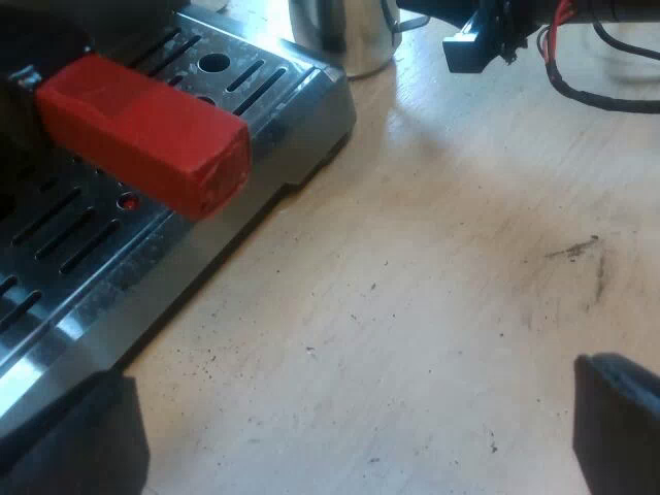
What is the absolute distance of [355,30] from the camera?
0.433 metres

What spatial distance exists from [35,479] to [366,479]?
220 millimetres

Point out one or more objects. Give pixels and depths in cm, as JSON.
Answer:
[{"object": "slotted drip tray", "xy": [93, 248], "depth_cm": 29.4}]

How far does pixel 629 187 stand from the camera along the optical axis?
398 millimetres

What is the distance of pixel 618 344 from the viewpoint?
1.080 feet

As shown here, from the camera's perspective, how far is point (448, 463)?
291mm

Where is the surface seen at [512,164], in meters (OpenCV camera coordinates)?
(0.113, -0.065, 0.410)

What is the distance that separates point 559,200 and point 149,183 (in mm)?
310

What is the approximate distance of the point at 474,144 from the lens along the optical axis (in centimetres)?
42.1

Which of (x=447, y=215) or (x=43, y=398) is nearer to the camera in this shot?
(x=43, y=398)

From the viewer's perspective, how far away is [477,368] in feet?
1.050

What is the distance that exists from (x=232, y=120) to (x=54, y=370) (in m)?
0.174

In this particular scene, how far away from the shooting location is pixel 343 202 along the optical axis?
1.276 ft

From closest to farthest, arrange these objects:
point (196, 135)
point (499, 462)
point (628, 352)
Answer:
point (196, 135) → point (499, 462) → point (628, 352)

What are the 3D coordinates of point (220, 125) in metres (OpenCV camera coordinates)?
(-0.026, -0.030, 0.138)

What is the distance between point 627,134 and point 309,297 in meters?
0.250

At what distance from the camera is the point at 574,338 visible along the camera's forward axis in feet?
1.087

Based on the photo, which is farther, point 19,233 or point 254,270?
point 254,270
